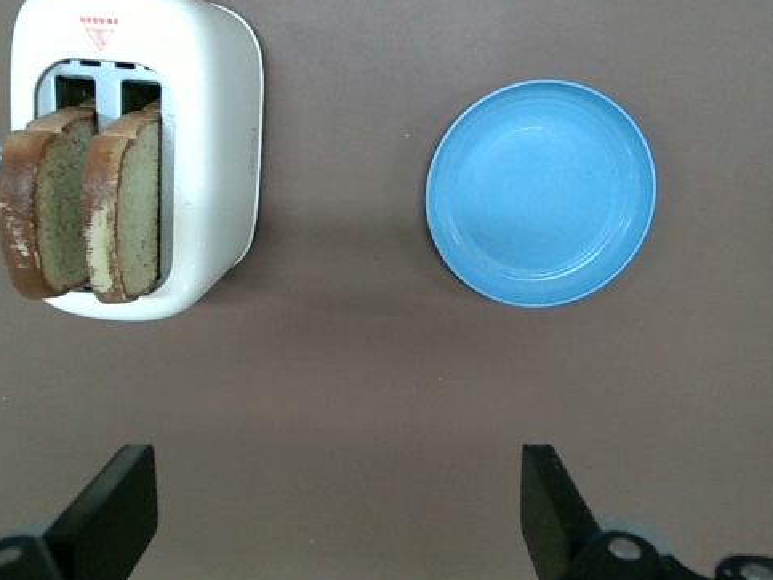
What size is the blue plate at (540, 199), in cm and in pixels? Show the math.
True size ≈ 19.7 cm
Opposite edges: (426, 193), (655, 193)
Size in the image = 655 - 426 = 229 px
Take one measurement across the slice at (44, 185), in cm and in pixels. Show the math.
True size ≈ 10.7 cm
Opposite edges: (38, 298), (48, 114)
Size in the image = √((48 - 38)² + (298 - 114)²) = 184 px
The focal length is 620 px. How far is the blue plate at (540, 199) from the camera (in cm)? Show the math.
Distance from the camera = focal length · true size / size in the image = 620 · 19.7 / 229 = 53.3 cm
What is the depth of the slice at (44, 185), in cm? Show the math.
Distance from the camera = focal length · true size / size in the image = 620 · 10.7 / 184 = 36.1 cm
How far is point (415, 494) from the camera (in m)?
0.621
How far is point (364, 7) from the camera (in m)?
0.526
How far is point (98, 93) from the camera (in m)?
0.389
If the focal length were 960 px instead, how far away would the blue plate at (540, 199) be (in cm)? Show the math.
Distance from the camera = focal length · true size / size in the image = 960 · 19.7 / 229 = 82.6 cm
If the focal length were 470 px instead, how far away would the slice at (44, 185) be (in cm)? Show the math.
Distance from the camera = focal length · true size / size in the image = 470 · 10.7 / 184 = 27.3 cm
